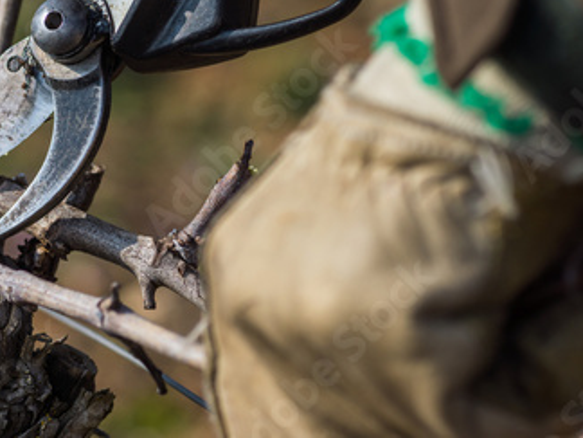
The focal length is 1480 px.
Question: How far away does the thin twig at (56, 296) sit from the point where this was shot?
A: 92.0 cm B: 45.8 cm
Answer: B: 45.8 cm

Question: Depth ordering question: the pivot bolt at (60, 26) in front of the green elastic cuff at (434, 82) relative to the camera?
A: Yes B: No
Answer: B: No

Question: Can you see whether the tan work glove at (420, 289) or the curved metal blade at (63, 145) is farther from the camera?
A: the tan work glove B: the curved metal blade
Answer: B: the curved metal blade

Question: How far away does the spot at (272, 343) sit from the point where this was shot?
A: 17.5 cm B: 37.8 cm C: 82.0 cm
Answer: B: 37.8 cm

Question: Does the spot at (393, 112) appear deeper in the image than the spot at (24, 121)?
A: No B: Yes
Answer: A: No

